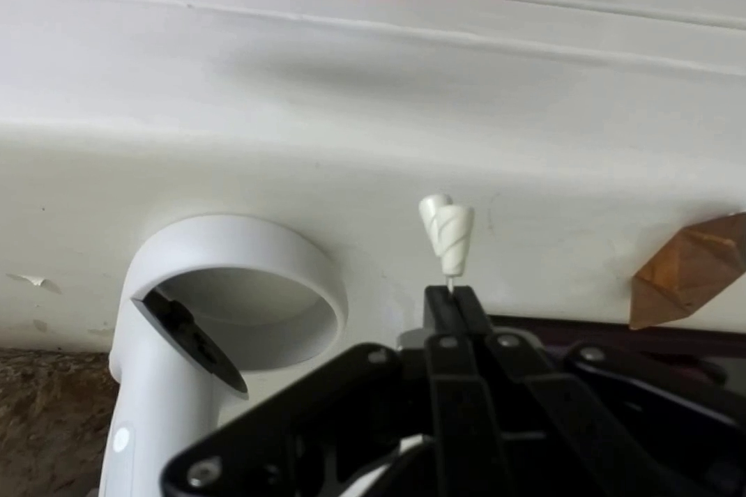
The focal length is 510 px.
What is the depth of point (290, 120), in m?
0.18
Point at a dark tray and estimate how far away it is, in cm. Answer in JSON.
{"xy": [560, 330], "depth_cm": 27.0}
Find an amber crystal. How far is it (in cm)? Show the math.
Pixel: (687, 272)
Endpoints: (667, 242), (711, 299)
Size in the image = √((711 − 667)² + (299 − 242)²) = 72 px
Real size ≈ 3.1 cm
Distance = focal length × real size / size in the image = 510 × 3.1 / 72 = 22.0 cm
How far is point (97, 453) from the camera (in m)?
0.30
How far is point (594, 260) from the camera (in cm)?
23.2
